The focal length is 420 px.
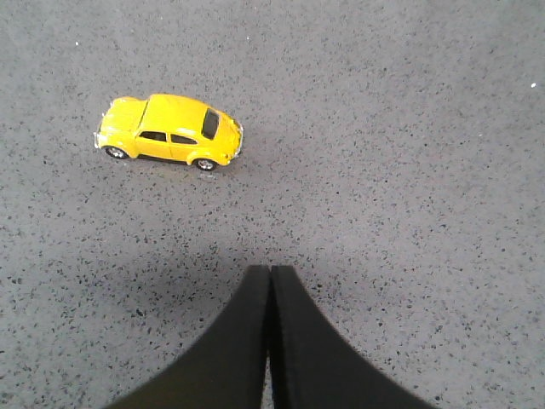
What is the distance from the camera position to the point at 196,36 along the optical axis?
0.398 m

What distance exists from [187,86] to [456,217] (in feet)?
0.803

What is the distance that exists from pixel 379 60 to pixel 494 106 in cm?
10.9

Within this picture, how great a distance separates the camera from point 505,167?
13.47 inches

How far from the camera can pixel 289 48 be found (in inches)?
15.59

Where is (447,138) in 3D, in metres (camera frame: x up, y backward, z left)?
(0.047, -0.353, -0.149)

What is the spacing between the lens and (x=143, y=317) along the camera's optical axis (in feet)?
0.885

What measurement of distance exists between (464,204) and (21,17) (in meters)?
0.428

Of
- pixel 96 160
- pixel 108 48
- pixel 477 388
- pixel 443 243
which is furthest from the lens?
pixel 108 48

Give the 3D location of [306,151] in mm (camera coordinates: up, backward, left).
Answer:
(35, -339, -30)

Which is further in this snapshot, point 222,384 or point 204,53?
point 204,53

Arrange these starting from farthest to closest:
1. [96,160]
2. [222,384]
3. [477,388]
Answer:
1. [96,160]
2. [477,388]
3. [222,384]

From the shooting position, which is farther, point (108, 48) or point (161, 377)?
point (108, 48)

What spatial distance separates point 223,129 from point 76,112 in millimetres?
130

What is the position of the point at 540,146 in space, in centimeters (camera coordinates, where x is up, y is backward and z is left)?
(4.0, -35.4, -22.7)

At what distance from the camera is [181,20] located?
0.409 metres

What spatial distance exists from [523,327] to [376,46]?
269 millimetres

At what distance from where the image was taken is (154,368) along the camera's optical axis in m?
0.256

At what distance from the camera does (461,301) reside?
11.25 inches

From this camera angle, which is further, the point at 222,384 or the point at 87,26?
the point at 87,26

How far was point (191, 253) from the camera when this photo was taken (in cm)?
29.2

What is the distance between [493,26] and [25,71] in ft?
1.459

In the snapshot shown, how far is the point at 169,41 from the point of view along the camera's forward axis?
1.291 feet
